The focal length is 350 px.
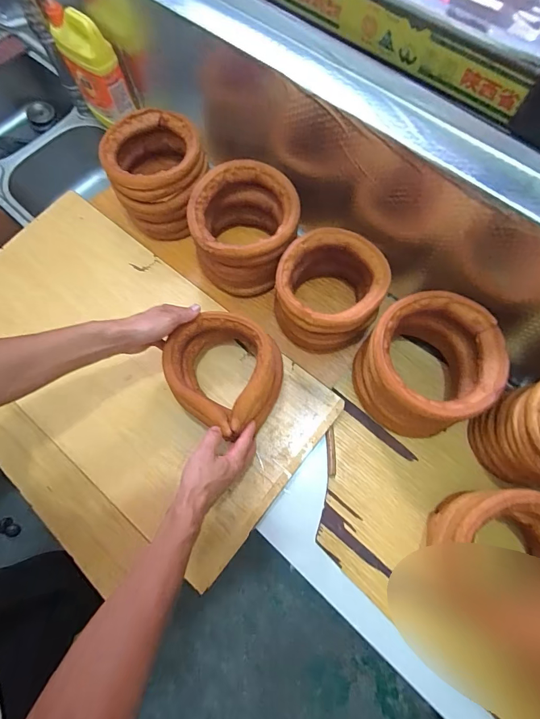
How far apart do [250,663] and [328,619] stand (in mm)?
310

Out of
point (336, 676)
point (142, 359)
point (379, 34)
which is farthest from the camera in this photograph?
point (336, 676)

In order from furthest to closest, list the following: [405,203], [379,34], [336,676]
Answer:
[336,676], [405,203], [379,34]

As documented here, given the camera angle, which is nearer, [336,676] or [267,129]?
[267,129]

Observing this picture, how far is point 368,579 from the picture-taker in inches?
22.57

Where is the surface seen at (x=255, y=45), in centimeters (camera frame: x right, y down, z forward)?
(-2.5, -53.3, 59.0)

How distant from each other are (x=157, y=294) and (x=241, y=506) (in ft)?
1.51

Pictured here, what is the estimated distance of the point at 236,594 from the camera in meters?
1.34

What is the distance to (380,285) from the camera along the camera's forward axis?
0.59 m

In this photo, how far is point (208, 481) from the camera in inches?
18.24

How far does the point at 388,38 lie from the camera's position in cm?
46.1

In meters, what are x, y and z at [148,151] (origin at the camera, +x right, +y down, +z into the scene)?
(-0.267, -0.457, 0.766)

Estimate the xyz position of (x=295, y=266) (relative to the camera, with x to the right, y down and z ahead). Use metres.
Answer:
(0.049, -0.176, 0.660)

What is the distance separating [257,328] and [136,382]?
0.27 meters

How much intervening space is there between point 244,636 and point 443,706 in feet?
2.87

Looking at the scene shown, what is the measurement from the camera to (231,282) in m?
0.70

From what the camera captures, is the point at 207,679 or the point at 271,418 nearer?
the point at 271,418

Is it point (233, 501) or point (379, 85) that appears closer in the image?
point (379, 85)

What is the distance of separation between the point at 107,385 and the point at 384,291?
0.55m

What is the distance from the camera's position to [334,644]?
1253 millimetres

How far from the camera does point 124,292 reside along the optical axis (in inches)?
29.64

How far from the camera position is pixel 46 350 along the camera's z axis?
0.47 meters

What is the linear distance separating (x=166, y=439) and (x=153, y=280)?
345 millimetres
